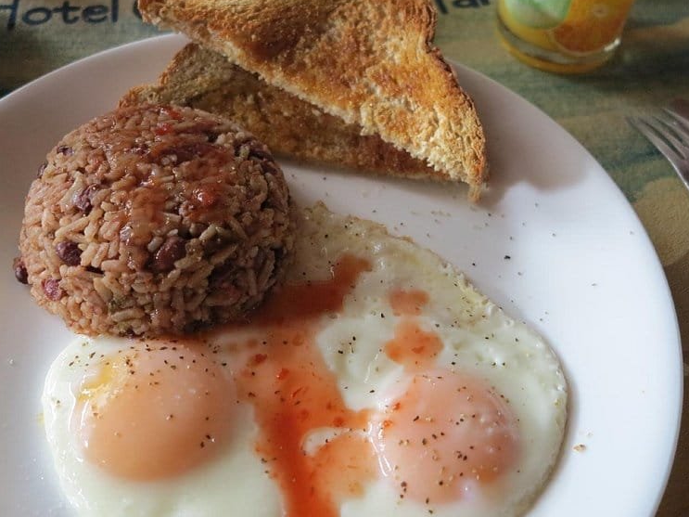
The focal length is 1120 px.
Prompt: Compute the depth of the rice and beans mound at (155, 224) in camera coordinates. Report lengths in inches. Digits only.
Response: 13.7

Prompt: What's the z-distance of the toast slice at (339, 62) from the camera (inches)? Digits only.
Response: 16.6

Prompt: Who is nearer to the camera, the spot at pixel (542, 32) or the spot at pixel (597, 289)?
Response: spot at pixel (597, 289)

